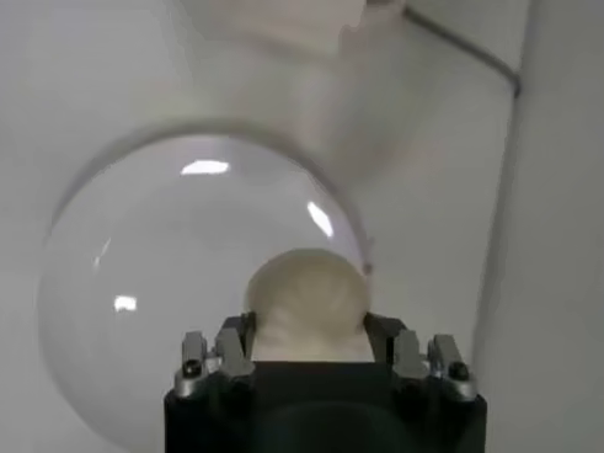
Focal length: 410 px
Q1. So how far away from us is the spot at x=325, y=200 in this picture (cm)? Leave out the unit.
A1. 38.2

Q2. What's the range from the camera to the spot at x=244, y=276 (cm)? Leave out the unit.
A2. 36.9

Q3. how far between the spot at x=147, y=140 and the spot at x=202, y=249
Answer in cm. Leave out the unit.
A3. 10.5

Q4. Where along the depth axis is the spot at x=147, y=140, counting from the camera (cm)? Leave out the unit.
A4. 34.9

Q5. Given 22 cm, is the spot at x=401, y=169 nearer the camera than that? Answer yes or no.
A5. No

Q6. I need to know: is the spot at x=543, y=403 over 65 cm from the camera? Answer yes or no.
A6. No

